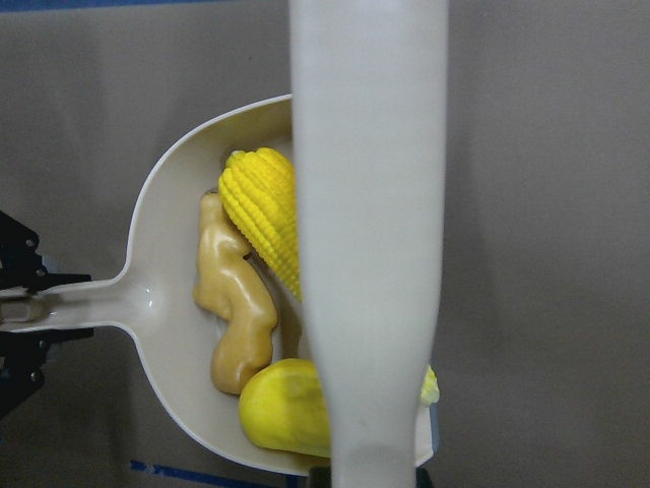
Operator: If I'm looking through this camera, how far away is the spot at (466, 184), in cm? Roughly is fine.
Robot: Around 32 centimetres
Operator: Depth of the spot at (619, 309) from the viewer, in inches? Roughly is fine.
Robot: Around 12 inches
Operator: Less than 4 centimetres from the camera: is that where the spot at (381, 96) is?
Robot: Nope
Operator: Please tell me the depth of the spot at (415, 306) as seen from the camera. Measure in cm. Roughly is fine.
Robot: Around 11 centimetres
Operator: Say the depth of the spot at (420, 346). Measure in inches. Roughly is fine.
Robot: Around 4 inches
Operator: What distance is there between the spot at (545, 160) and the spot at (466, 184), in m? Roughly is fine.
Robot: Around 0.05 metres
